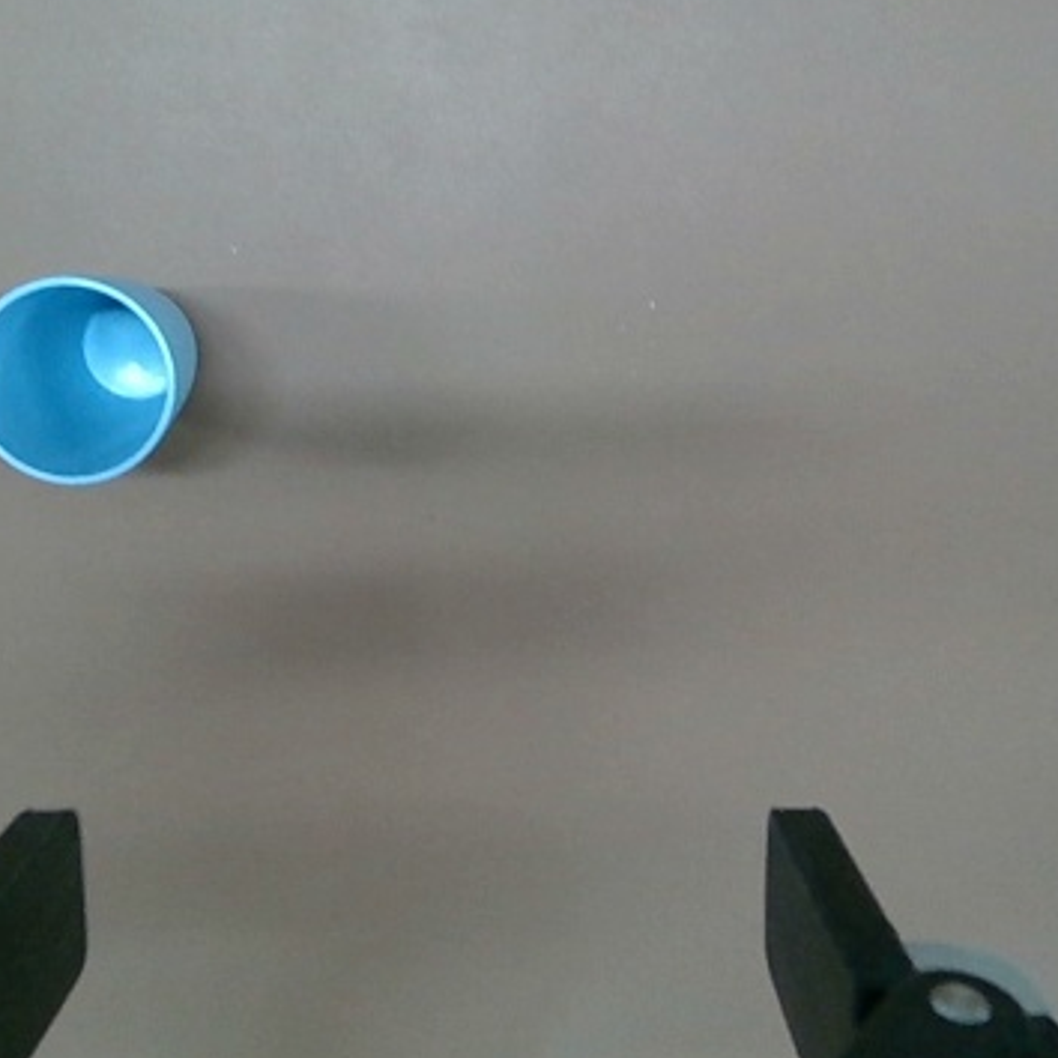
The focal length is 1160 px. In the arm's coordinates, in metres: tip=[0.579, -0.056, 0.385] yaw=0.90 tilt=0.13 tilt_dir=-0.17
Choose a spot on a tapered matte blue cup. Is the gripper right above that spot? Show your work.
Tapered matte blue cup: pixel (79, 369)
Going straight down, the gripper lands at: (429, 361)
Gap right in the image ≈ -0.160 m
Gap up in the image ≈ 0.005 m
Image right, in the arm's axes = (cos(yaw), sin(yaw)) = (cos(0.90), sin(0.90)) = (0.622, 0.783)
Image up, in the arm's axes = (-sin(yaw), cos(yaw)) = (-0.783, 0.622)
Move = gap right × image right + gap up × image up = -0.160 × (0.622, 0.783) + 0.005 × (-0.783, 0.622) = (-0.103, -0.122) m
Goal = tip + move = (0.579, -0.056) + (-0.103, -0.122) = (0.476, -0.178) m
Distance to move = √((-0.103)² + (-0.122)²) = 0.160 m
Lined up (within 0.02 m)? 0.160 ≥ 0.02, so no
